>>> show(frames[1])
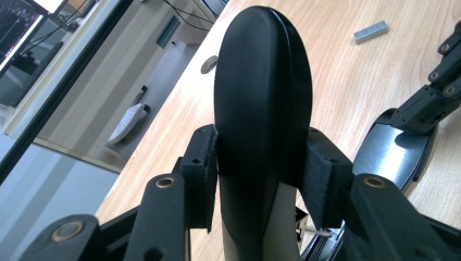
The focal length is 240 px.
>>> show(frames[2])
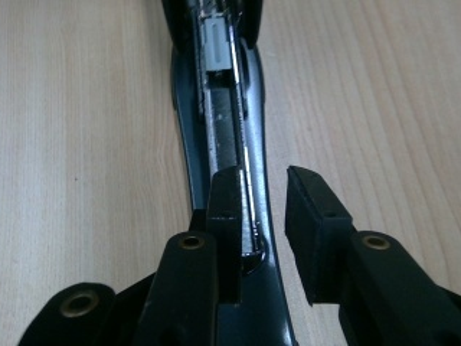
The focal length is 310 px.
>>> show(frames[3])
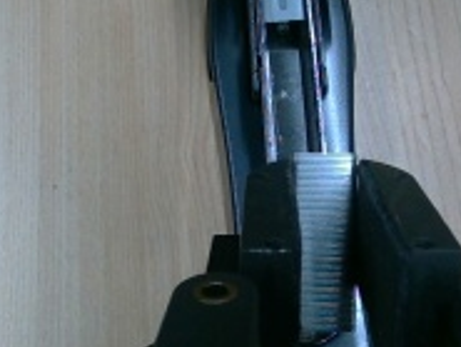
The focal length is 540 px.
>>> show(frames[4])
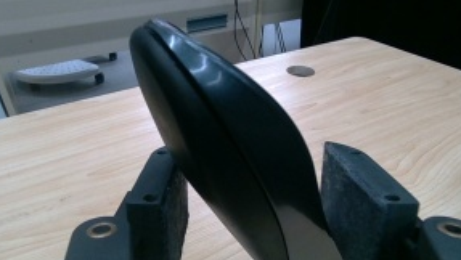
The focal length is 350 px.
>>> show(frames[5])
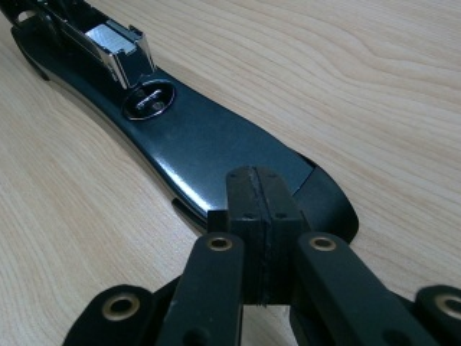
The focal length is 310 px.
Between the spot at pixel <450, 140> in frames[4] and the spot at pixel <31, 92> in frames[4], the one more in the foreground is the spot at pixel <450, 140> in frames[4].
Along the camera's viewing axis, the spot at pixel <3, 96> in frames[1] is 58.8 inches out.
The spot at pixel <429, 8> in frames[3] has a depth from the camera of 8.0 inches.
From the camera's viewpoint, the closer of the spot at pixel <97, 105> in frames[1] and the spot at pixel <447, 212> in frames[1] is the spot at pixel <447, 212> in frames[1].
